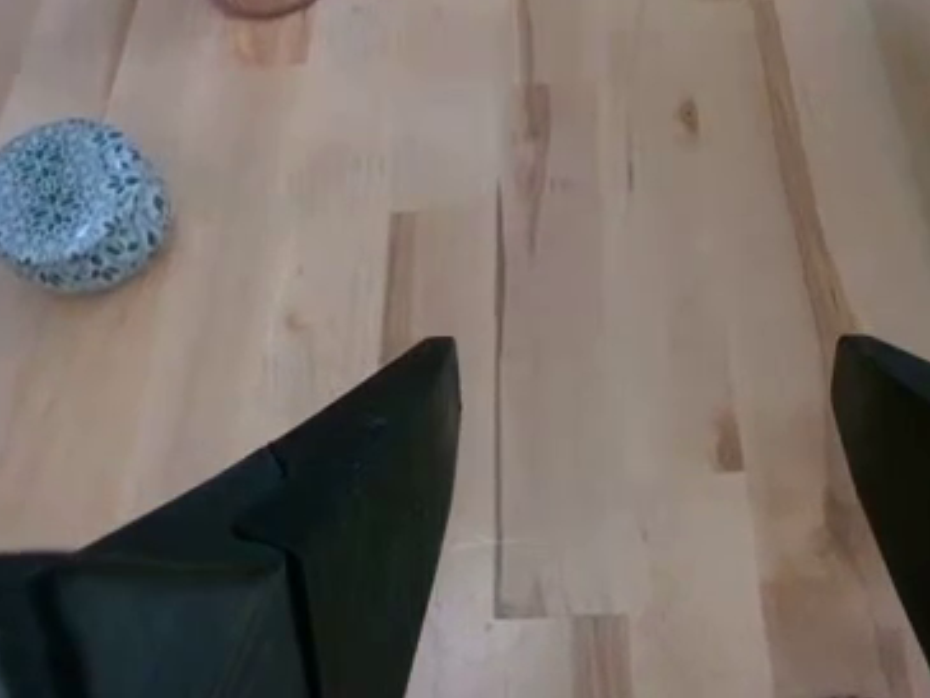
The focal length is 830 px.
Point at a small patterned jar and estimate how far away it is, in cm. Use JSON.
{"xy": [67, 194], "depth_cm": 29.7}
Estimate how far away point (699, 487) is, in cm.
28.7
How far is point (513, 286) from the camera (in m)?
0.32
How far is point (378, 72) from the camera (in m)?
0.38
